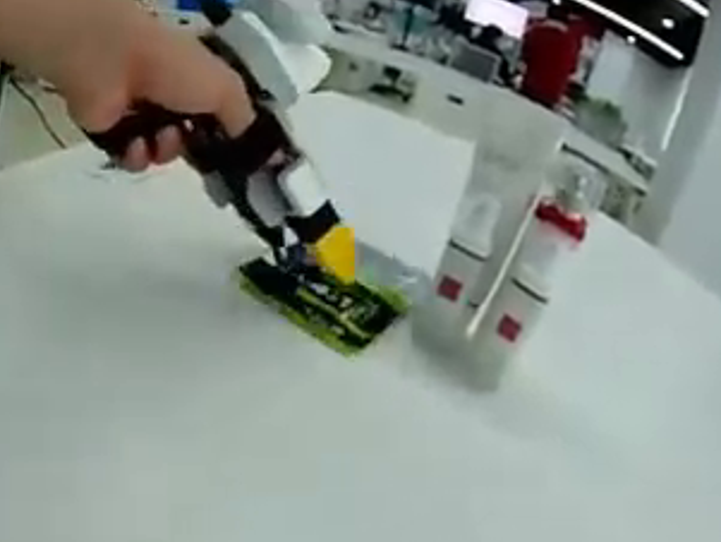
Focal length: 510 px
### For this image, determine the depth of point <509, 372>. Use centimeters.
38.2 cm

### Tell me how far into the scene point <336, 82> sits, measured from the camera. Use centimeters.
338.7 cm

### As seen in the photo, which lies farther from the camera: point <417, 92> or point <259, 341>?
Point <417, 92>

### closer to camera: point <46, 236> or point <367, 130>?
Point <46, 236>

